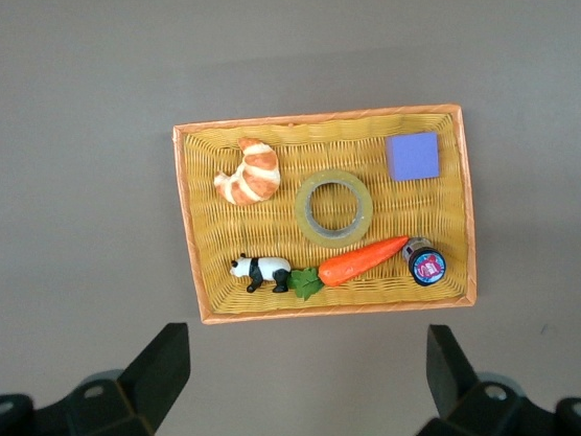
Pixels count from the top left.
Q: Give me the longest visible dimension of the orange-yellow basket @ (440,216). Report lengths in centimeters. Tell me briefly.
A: In the real world, the longest dimension of the orange-yellow basket @ (440,216) is about 39.7 cm.
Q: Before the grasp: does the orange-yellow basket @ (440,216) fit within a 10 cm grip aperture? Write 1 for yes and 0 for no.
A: 0
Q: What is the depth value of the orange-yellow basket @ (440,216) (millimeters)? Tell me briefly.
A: Relative to the camera, the orange-yellow basket @ (440,216) sits at a depth of 604 mm.
